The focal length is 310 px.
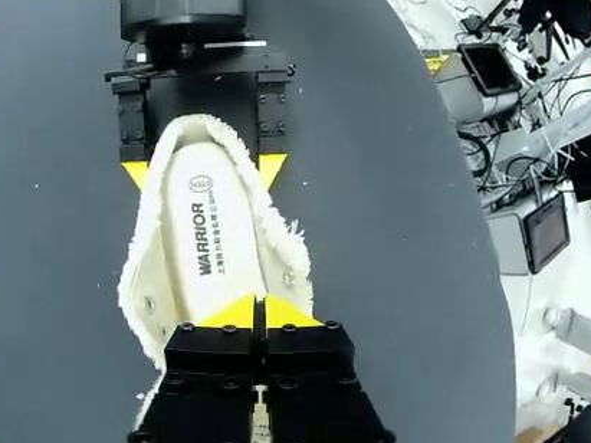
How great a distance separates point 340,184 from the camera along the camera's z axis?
24.6 cm

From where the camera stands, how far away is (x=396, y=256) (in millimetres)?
247

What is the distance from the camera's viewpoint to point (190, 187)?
0.674 feet

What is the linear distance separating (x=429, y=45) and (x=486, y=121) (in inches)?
19.99

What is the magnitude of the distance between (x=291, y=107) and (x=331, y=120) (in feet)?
0.120

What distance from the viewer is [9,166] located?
0.205m

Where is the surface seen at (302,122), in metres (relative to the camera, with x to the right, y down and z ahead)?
(0.007, -0.083, 0.247)

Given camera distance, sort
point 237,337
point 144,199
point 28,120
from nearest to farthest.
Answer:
point 237,337 < point 144,199 < point 28,120

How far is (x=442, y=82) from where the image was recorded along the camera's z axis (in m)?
0.900

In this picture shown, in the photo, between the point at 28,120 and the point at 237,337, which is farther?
the point at 28,120

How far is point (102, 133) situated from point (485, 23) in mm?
1803

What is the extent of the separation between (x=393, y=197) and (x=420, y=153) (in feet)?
0.174

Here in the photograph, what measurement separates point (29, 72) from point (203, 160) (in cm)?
26.4

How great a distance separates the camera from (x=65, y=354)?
20.0cm

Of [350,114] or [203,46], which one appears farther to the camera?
[350,114]

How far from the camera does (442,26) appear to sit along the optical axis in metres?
1.202

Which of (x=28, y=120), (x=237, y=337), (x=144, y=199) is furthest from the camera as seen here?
(x=28, y=120)

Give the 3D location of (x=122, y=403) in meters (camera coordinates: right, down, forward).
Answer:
(-0.145, 0.169, 0.203)

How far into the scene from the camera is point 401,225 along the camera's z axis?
0.250m

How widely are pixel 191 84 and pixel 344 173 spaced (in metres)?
0.154

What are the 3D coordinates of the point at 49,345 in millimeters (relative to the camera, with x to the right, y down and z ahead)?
(-222, 127, 198)

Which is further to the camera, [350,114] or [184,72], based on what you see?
[350,114]

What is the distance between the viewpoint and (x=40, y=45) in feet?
0.717
